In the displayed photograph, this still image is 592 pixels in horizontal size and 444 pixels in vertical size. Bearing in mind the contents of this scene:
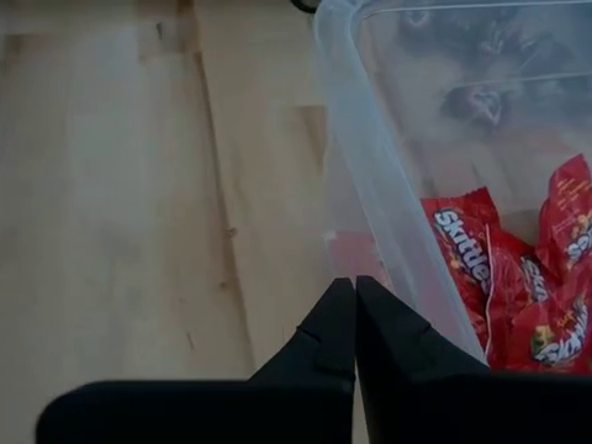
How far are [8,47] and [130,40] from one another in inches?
3.25

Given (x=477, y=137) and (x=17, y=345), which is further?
(x=477, y=137)

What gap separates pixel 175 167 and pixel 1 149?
10.6 centimetres

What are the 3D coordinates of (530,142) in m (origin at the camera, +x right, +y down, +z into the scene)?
(0.188, -0.064, 0.315)

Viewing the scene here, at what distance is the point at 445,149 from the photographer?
300mm

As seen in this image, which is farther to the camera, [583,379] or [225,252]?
[225,252]

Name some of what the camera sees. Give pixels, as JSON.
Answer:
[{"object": "bin", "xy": [366, 160]}]

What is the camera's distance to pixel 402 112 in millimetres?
302

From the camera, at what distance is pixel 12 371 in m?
0.20

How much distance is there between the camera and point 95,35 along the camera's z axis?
0.30 meters

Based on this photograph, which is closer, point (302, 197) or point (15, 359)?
point (15, 359)

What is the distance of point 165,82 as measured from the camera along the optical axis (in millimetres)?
294

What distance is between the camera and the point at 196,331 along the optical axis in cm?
21.9

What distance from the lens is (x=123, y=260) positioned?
232 mm

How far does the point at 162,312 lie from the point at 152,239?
0.04 meters

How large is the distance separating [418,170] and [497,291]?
10.3cm

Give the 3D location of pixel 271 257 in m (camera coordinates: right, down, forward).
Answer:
(-0.014, 0.021, 0.244)

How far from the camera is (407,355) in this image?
63 mm
